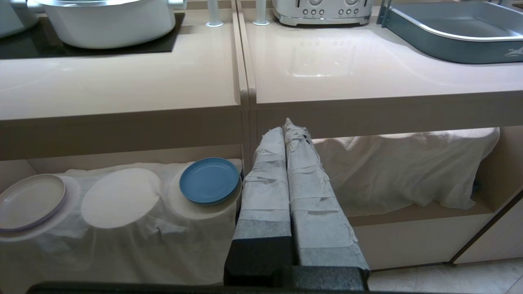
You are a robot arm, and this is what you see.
<question>I'd like to know the width of the blue plate. In centimeters, please.</question>
<answer>19</answer>
<question>Tell me how far into the scene the lumpy white cloth at pixel (391, 172) sits, measured from the camera. In centimeters, please.</question>
<answer>83</answer>
<question>For this image, determine the depth of the blue plate. In centimeters, please.</question>
<answer>88</answer>
